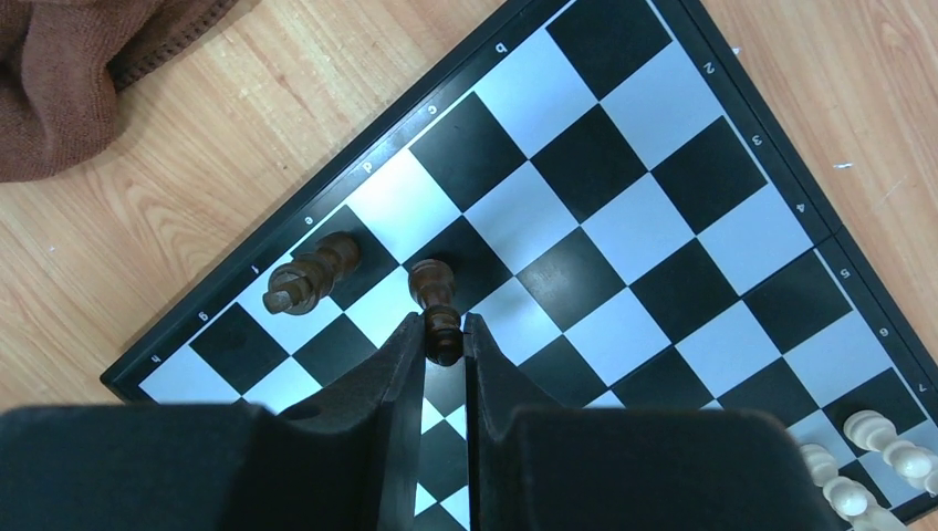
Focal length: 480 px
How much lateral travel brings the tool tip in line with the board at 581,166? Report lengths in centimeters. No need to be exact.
Close to 5 cm right.
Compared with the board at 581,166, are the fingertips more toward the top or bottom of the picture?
The fingertips are closer to the bottom edge than the board at 581,166.
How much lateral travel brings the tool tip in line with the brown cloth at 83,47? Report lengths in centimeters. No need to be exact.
Close to 12 cm left.
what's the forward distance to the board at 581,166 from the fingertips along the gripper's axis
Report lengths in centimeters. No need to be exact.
6 cm.
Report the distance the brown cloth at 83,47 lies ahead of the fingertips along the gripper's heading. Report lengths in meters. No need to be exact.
It's 0.07 m.
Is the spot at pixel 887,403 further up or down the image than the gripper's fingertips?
In the image, the spot at pixel 887,403 appears further down.
